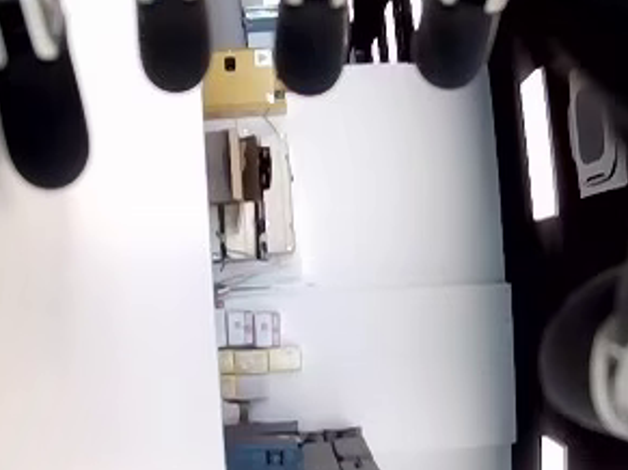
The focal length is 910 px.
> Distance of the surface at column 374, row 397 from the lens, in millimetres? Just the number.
4545
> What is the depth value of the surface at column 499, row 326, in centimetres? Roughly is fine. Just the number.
442
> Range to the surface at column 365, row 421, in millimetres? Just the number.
4537
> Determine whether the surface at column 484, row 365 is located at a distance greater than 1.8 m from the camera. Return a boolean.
true
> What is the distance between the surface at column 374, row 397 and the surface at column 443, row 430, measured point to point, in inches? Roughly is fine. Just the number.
15
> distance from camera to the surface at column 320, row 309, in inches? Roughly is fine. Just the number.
182
